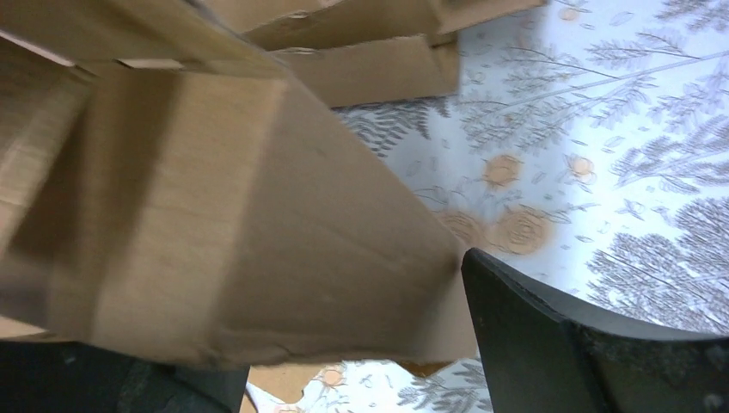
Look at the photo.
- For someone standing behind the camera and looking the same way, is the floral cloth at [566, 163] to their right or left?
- right
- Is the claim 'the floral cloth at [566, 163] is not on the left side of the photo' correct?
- yes
